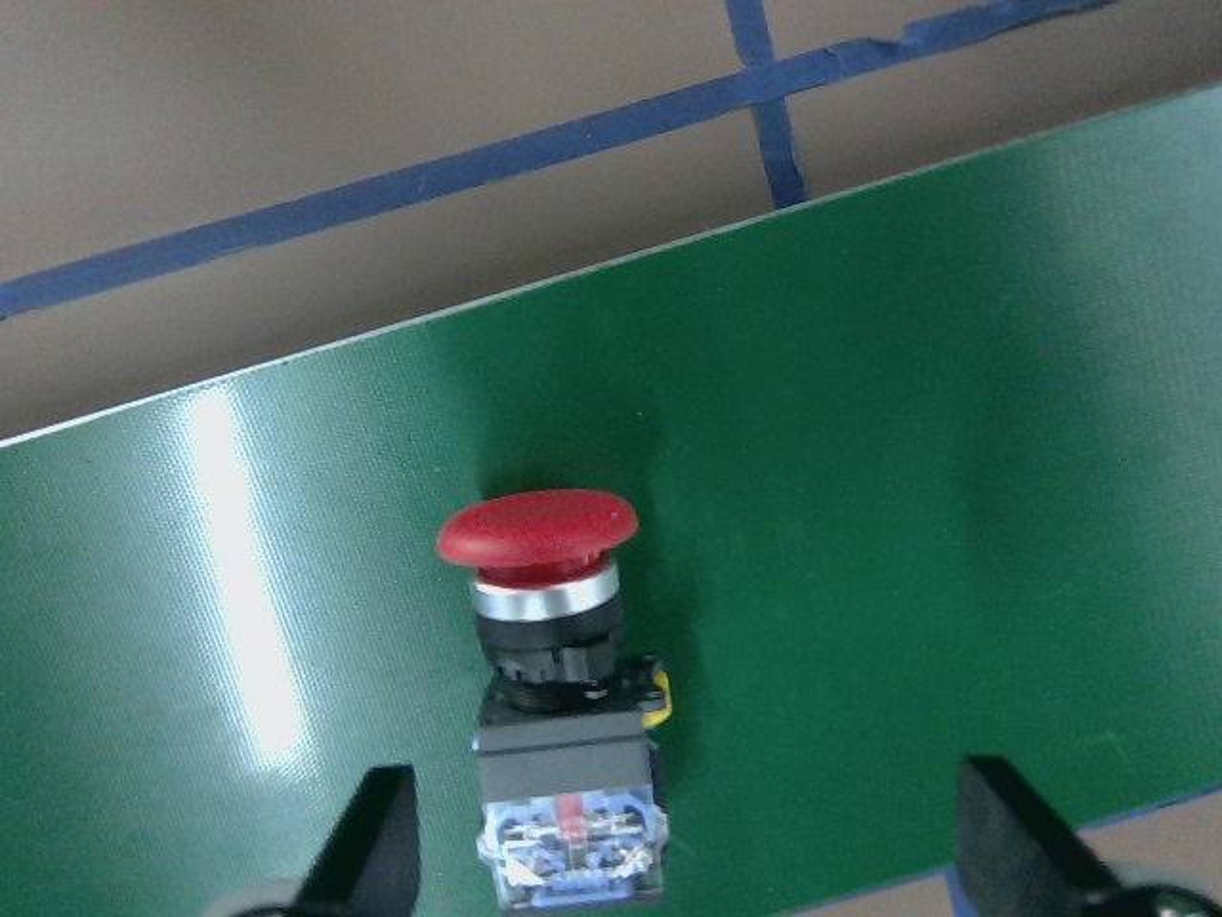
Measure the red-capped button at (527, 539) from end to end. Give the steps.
True size ~ 3.8 cm
Endpoints: (441, 554), (637, 521)
Apparent size = sqrt((637 - 441)**2 + (554 - 521)**2) = 199 px
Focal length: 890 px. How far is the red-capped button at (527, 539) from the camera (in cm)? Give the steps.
Depth = focal length * true size / apparent size = 890 * 3.8 / 199 = 17.0 cm
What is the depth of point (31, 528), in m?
0.185
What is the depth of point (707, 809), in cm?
19.6
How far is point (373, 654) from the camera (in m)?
0.191
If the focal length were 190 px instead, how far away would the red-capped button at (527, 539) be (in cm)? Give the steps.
Depth = focal length * true size / apparent size = 190 * 3.8 / 199 = 3.6 cm
